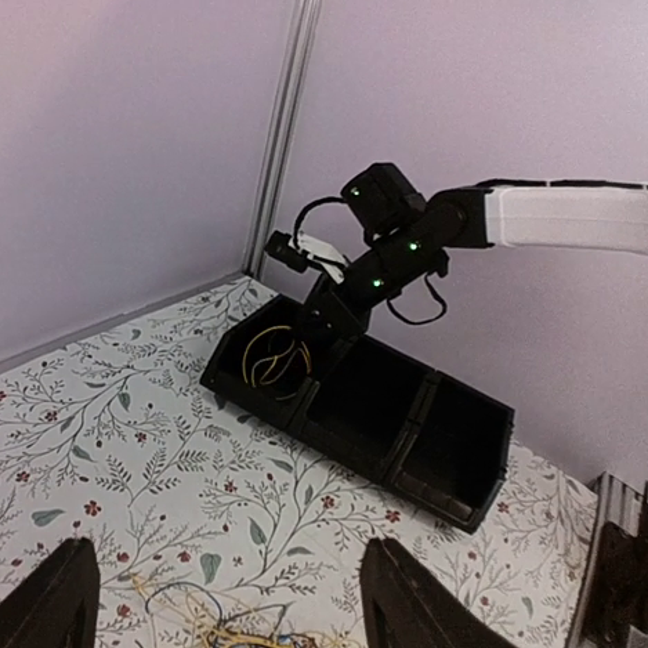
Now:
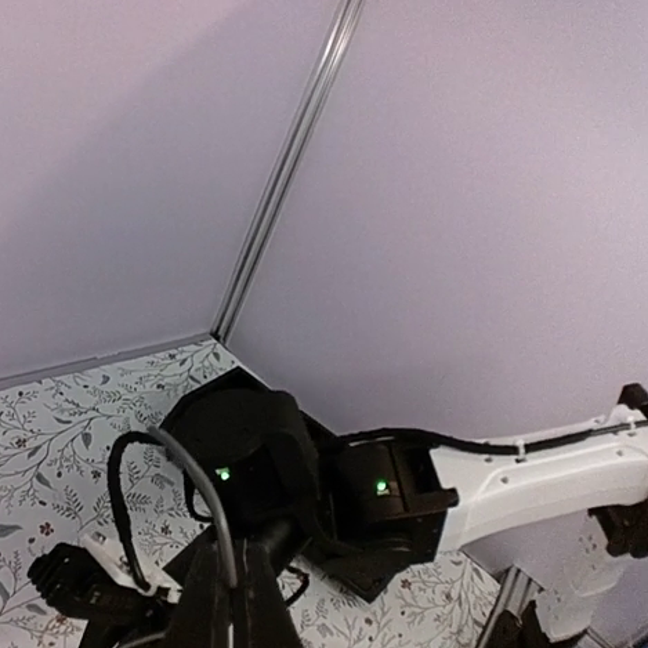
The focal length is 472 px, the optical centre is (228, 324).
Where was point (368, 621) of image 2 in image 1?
[471, 555]
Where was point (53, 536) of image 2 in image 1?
[101, 516]
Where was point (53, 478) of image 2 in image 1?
[92, 449]
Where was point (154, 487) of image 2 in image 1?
[208, 440]
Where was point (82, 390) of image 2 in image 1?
[112, 349]
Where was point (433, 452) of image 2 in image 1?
moved
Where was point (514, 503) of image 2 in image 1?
moved
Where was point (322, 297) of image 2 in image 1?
hidden
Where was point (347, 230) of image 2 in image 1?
[371, 131]
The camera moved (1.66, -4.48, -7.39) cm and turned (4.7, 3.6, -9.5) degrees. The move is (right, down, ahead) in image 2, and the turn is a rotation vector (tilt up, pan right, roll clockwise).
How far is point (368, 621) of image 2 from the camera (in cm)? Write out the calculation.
Match in image 1: (471, 555)
Lens distortion: too large to triangulate
Estimated depth ≈ 49.1 cm
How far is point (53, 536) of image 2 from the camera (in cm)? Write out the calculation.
Match in image 1: (101, 516)
Lens distortion: too large to triangulate
Estimated depth ≈ 46.3 cm
